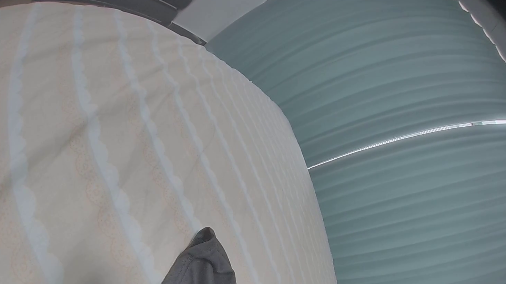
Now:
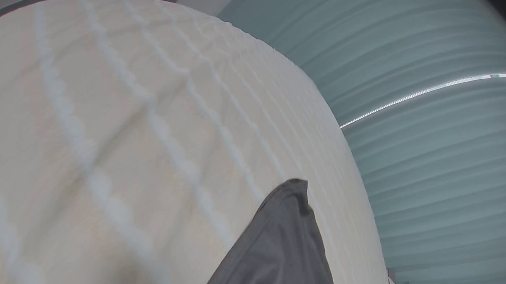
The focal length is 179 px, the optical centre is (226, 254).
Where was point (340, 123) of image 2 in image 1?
[309, 162]
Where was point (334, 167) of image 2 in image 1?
[289, 216]
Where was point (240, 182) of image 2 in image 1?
[125, 270]
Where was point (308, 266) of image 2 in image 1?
out of view
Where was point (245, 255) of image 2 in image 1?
out of view
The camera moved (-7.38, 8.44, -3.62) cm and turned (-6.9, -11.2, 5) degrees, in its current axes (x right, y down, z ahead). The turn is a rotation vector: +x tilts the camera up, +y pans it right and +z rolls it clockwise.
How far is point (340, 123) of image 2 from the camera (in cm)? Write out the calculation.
Match in image 1: (309, 162)
Lens distortion: too large to triangulate
Depth by eye ~ 100.6 cm
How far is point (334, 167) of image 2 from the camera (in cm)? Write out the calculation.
Match in image 1: (289, 216)
Lens distortion: too large to triangulate
Depth by eye ~ 46.9 cm
